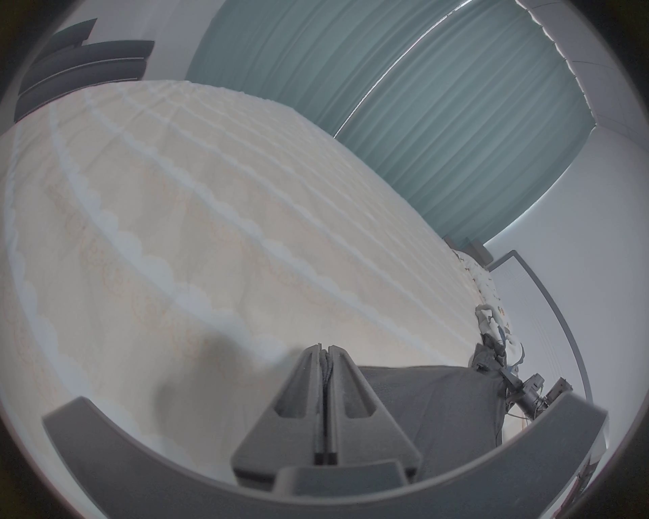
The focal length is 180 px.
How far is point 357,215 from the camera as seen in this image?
12.18 inches

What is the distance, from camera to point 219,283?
0.10 m

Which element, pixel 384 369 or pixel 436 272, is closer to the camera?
pixel 384 369

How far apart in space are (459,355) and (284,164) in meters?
0.47

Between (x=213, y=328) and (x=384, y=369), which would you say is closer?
(x=213, y=328)

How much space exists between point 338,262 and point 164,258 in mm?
157

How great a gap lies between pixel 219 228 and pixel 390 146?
4.730ft

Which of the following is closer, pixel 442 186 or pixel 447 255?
pixel 447 255

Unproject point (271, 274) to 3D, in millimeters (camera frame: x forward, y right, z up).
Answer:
(131, -40, -11)

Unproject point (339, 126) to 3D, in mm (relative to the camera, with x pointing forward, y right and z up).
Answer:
(1121, 117, 999)

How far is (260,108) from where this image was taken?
44.7cm

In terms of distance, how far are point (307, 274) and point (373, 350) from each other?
0.09 m

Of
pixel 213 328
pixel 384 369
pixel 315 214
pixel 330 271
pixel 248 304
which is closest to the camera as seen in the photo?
pixel 213 328

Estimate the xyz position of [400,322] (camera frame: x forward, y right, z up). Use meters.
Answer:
(0.197, 0.094, -0.077)

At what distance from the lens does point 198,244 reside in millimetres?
107

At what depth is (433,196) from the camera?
129.3 centimetres

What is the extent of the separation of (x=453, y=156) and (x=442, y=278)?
4.054 feet

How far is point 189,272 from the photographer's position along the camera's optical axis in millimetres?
93

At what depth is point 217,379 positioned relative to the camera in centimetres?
7.1

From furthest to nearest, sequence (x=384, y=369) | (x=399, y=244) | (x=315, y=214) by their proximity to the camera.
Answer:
(x=399, y=244) > (x=315, y=214) > (x=384, y=369)

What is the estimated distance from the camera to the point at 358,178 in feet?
1.70

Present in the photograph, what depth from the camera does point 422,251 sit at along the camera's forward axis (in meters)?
0.47

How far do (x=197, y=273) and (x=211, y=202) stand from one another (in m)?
0.07
